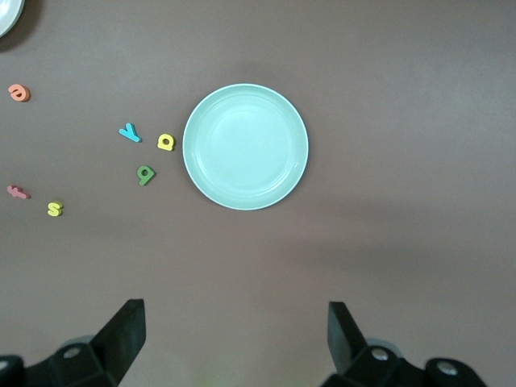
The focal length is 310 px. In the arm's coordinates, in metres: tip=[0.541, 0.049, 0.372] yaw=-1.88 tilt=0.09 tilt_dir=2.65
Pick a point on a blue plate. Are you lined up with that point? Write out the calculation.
Blue plate: at (246, 139)
Where the gripper would land: (254, 186)
Gap right in the picture ≈ -0.014 m
Gap up in the picture ≈ 0.079 m
Picture right, in the arm's axes = (cos(yaw), sin(yaw)) = (cos(-1.88), sin(-1.88)) = (-0.304, -0.953)
Picture up, in the arm's axes = (-sin(yaw), cos(yaw)) = (0.953, -0.304)
Move = gap right × picture right + gap up × picture up = -0.014 × (-0.304, -0.953) + 0.079 × (0.953, -0.304) = (0.080, -0.011) m
Goal = tip + move = (0.541, 0.049) + (0.080, -0.011) = (0.621, 0.038) m
Distance to move = √(0.080² + (-0.011)²) = 0.081 m
Lined up (within 0.02 m)? 0.081 ≥ 0.02, so no
